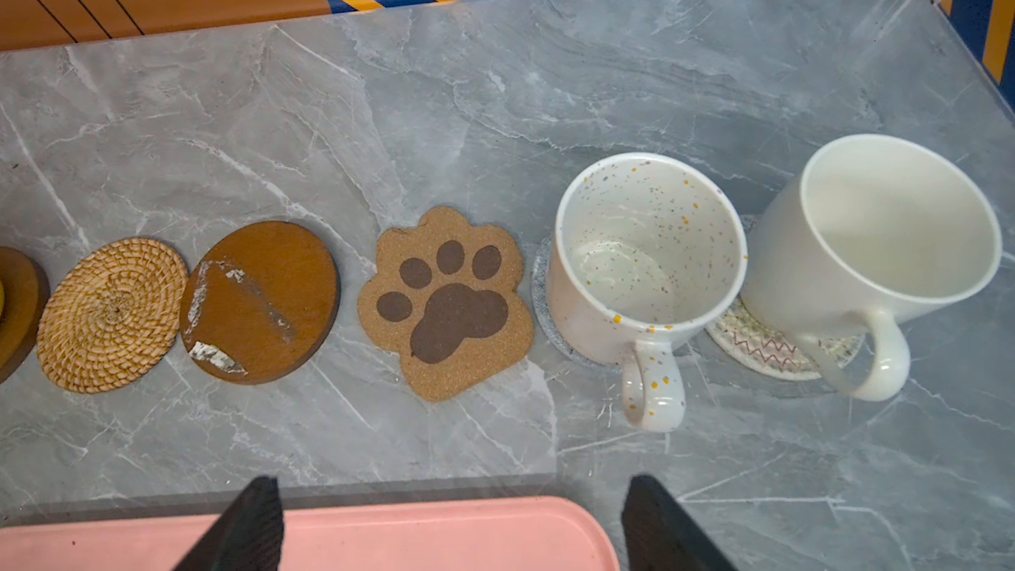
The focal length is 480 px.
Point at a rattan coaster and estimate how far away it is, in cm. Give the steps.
Location: (107, 329)
Edges: (96, 392), (125, 239)
Span in the image = √((125 − 96)² + (392 − 239)²) = 156 px
Physical span ≈ 10.5 cm
Depth = focal length × physical span ÷ span in the image = 480 × 10.5 ÷ 156 = 32.3 cm
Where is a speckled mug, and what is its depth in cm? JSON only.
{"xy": [646, 269], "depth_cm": 31.6}
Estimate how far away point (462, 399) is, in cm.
30.5
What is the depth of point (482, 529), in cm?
27.0
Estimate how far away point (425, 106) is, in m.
0.412
